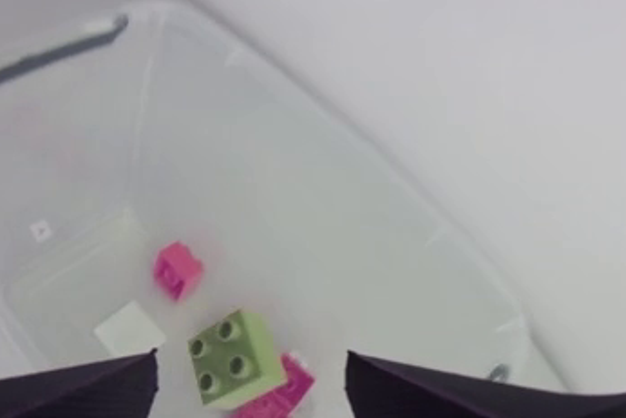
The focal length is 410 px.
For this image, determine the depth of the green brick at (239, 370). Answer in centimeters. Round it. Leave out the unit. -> 25
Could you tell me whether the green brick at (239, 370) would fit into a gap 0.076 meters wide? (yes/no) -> yes
